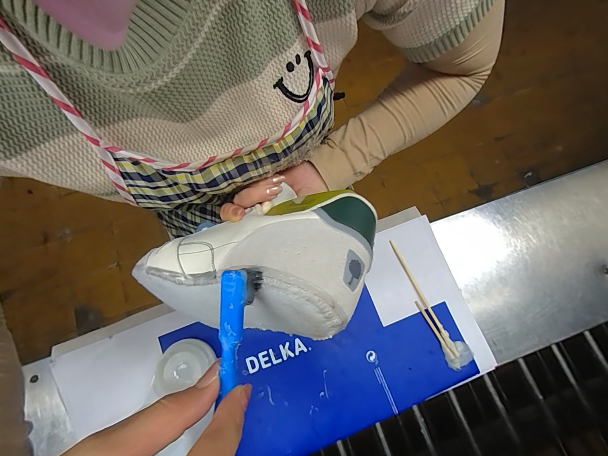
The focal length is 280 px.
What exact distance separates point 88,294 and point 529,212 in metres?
1.524

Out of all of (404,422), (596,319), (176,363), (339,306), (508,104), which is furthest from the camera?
(508,104)

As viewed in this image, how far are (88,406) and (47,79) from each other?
41.5 cm

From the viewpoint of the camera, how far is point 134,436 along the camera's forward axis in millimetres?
120

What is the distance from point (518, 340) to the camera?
428mm

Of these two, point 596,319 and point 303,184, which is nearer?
point 303,184

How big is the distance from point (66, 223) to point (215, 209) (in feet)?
4.296

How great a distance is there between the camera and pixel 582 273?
461 mm

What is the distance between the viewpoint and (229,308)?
151 mm

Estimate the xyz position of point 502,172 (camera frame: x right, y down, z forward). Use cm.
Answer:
(94.8, -26.5, 133.4)

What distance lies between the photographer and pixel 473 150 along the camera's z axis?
1398mm

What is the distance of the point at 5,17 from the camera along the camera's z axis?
13.2 centimetres

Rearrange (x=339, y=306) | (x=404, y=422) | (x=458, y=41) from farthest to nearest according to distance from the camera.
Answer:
(x=404, y=422) → (x=458, y=41) → (x=339, y=306)

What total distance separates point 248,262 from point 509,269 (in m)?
0.469

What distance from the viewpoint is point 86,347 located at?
39.3 centimetres

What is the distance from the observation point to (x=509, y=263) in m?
0.462

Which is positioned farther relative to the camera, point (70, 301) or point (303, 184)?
point (70, 301)

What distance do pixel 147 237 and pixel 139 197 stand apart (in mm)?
1141

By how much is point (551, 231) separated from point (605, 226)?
93 mm

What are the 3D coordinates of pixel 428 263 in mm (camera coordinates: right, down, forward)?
(198, 56, 445)

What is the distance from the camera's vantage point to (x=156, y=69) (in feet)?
0.502

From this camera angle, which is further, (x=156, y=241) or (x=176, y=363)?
(x=156, y=241)

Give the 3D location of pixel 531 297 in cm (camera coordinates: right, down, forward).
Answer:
(36.1, 11.0, 44.4)
